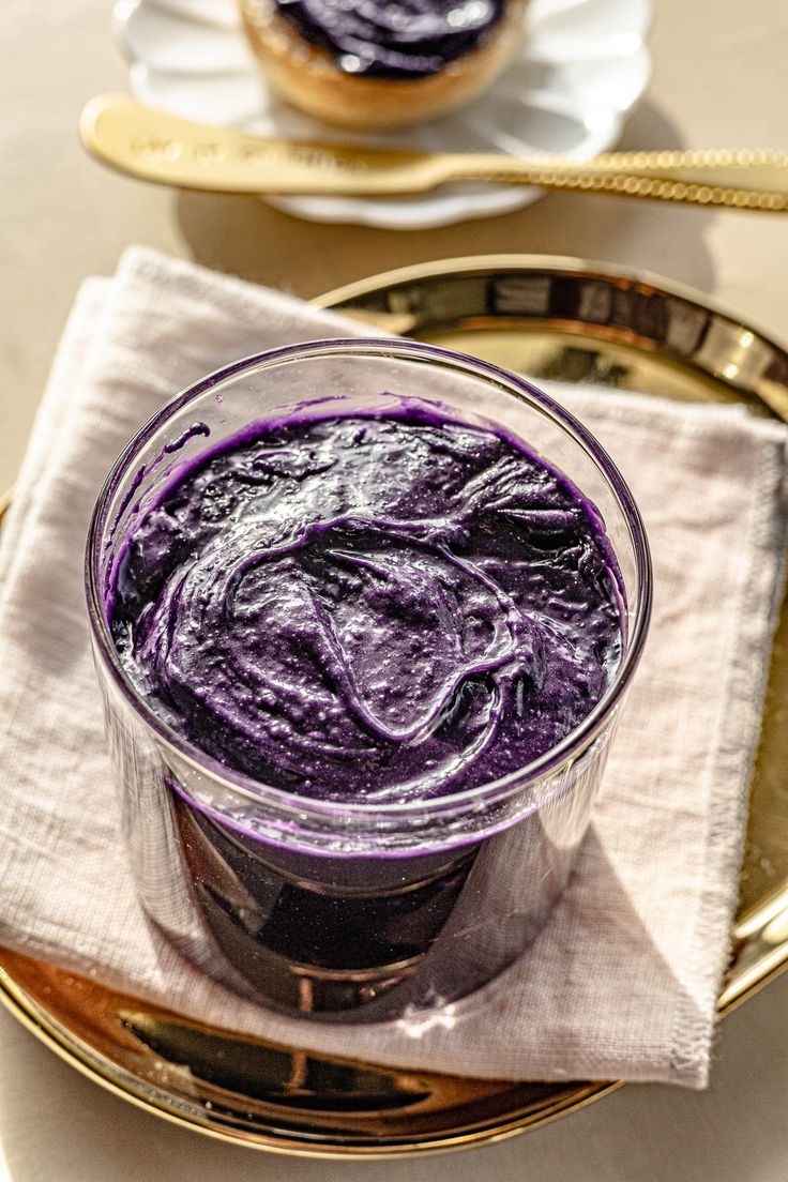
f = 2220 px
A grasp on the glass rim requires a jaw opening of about 8.3 cm.
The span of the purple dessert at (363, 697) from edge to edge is 7.4 cm.
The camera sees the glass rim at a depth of 30.7 cm.
